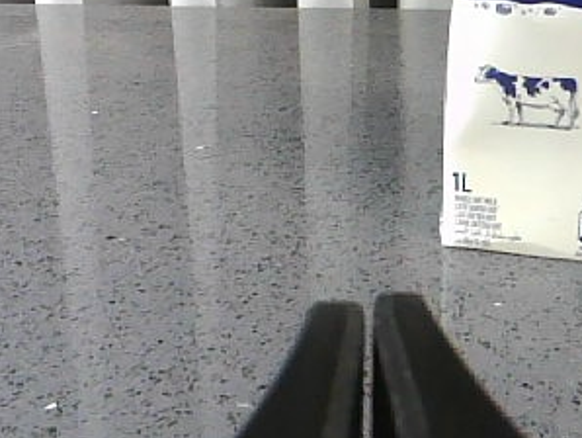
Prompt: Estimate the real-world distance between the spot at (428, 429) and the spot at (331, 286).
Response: 0.296 meters

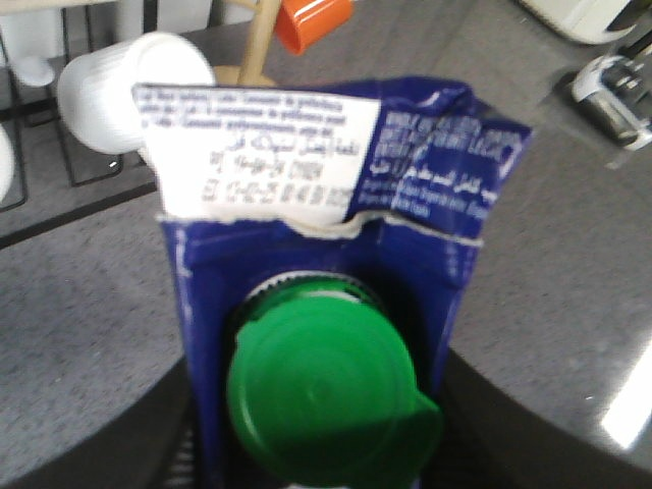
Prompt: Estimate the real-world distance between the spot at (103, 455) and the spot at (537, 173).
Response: 0.679 meters

